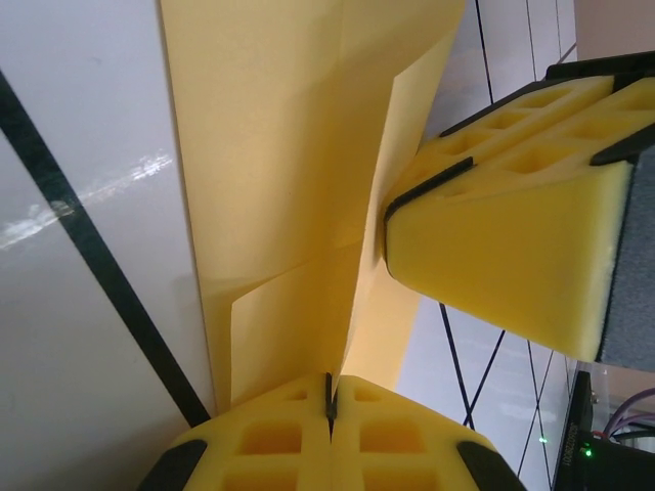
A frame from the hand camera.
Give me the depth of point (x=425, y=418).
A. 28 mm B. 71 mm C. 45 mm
B
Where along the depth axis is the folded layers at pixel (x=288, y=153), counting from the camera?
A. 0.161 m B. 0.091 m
B
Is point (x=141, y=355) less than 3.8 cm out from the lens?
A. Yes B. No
B
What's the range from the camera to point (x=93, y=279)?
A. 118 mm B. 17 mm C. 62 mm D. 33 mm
C
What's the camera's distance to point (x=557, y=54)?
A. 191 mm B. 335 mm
B
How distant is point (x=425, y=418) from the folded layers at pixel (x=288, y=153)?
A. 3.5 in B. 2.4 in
B
